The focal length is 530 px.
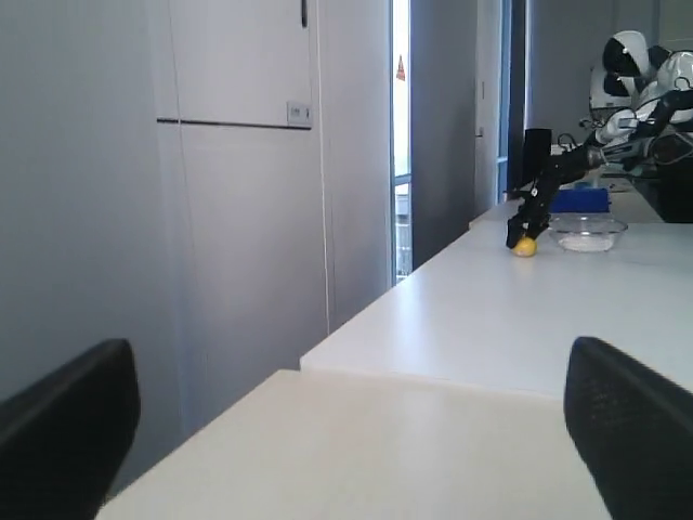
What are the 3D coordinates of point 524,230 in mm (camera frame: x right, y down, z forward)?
(486, -15, 1446)

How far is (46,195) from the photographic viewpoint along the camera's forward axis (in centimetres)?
78.3

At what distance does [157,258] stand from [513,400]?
67.1cm

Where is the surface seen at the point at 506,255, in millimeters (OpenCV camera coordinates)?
(470, 56, 1556)

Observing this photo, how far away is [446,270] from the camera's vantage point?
1.411 m

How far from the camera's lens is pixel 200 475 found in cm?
56.2

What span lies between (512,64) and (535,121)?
47.6 cm

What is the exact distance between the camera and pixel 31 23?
0.769 metres

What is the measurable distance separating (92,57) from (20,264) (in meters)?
0.354

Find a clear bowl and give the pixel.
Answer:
(587, 231)

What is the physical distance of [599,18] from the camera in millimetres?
3856

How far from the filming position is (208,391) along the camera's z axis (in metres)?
1.200

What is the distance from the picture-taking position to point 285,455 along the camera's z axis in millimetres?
586

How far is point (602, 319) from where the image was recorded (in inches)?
37.53

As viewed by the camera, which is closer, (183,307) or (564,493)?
(564,493)

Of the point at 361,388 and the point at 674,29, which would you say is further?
the point at 674,29

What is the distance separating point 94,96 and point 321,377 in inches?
22.75

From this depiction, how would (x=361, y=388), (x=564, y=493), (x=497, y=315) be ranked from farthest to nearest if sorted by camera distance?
(x=497, y=315) → (x=361, y=388) → (x=564, y=493)
